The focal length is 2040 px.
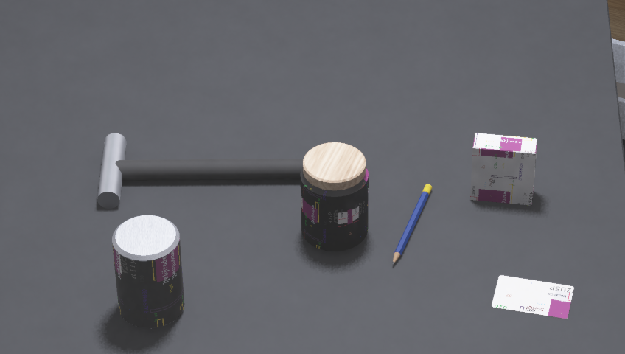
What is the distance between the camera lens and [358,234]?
7.745ft

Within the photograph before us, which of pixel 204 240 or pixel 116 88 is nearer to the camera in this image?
pixel 204 240

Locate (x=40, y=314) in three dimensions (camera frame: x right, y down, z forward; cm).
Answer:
(-30.6, 15.5, 229.6)

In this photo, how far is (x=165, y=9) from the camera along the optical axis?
274.3 cm

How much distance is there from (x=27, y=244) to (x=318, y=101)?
43.2cm

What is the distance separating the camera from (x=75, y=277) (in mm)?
2342

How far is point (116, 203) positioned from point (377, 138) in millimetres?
339

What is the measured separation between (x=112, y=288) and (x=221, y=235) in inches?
5.93

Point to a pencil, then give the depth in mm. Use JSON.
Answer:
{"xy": [412, 223], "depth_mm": 2395}

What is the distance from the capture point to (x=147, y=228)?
223.9 cm

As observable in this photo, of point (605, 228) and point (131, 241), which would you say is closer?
point (131, 241)

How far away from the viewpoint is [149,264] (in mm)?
2210

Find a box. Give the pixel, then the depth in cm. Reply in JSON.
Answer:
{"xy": [503, 169], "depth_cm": 239.9}

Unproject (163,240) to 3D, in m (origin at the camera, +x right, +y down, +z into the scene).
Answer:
(-0.162, 0.069, 2.224)

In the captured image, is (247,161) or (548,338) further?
(247,161)

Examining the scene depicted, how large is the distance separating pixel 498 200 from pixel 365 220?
0.176 m

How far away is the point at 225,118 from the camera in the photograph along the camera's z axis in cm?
256.3

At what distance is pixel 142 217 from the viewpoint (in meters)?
2.253

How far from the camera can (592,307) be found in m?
2.296
